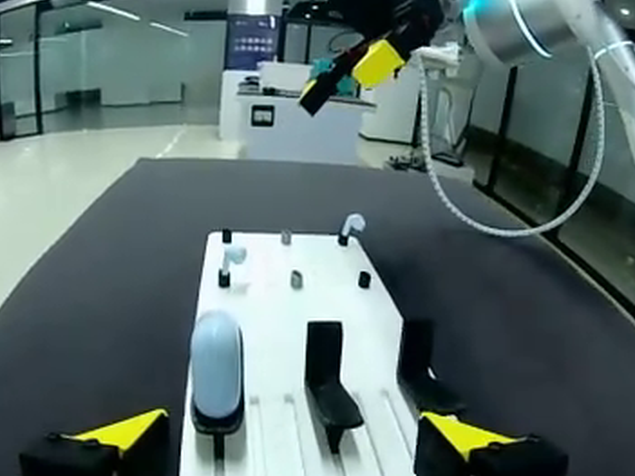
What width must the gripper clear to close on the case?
24 mm
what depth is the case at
164 mm
